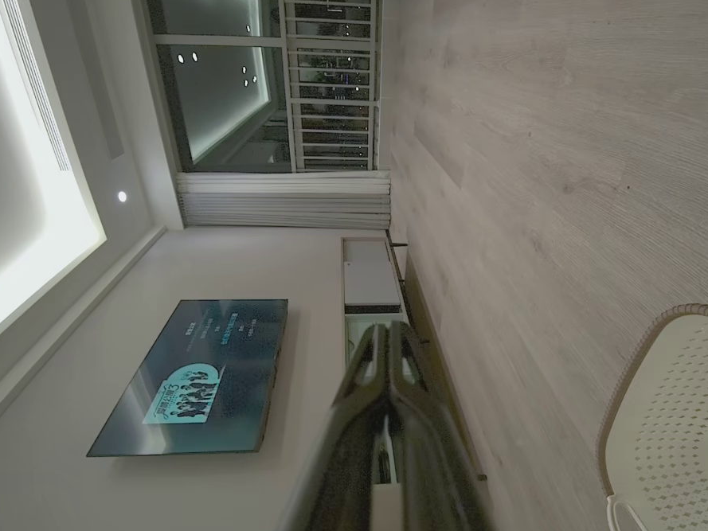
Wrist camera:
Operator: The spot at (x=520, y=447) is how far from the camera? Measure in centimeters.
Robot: 112.8 centimeters
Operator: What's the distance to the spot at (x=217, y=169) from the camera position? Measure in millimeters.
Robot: 4633 millimeters
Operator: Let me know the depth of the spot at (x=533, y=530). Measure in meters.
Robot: 1.043 meters
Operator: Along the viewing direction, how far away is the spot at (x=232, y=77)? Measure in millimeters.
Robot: 4319 millimeters
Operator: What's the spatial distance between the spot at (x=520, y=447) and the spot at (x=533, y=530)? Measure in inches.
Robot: 8.4 inches
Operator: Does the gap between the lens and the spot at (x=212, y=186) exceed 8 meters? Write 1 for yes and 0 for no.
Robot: 0
